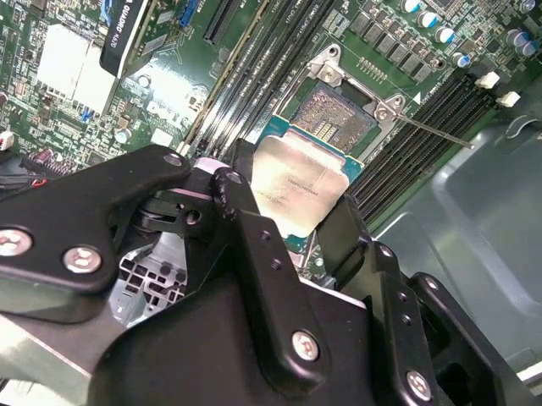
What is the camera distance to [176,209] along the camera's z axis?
0.103 meters

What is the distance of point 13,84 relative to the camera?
0.747ft

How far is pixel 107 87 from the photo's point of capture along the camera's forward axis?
0.220 metres

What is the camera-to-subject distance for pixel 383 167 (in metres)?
0.253

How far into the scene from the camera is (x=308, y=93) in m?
0.224

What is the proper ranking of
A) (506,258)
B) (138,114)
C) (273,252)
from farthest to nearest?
(138,114) → (506,258) → (273,252)

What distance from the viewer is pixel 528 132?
0.685 ft

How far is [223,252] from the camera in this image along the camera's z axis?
9.0 cm

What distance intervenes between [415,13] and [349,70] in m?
0.049

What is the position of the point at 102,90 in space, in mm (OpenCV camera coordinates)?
(-112, -74, 221)

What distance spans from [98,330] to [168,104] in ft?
0.654

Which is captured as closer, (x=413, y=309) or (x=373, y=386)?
(x=373, y=386)

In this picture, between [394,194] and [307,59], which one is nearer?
[307,59]

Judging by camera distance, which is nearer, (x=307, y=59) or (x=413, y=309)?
(x=413, y=309)

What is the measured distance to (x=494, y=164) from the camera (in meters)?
0.221

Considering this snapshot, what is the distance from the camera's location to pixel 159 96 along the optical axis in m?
0.230

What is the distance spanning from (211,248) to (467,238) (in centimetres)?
17.8

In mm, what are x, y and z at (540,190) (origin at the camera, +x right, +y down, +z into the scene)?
(151, -6, 184)

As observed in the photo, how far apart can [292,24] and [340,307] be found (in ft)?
0.584

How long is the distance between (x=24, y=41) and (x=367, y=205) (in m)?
0.266

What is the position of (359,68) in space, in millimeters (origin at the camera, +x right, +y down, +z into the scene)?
(58, -86, 216)

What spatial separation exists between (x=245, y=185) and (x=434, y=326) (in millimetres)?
74

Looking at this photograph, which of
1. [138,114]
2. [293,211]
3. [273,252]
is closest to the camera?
[273,252]
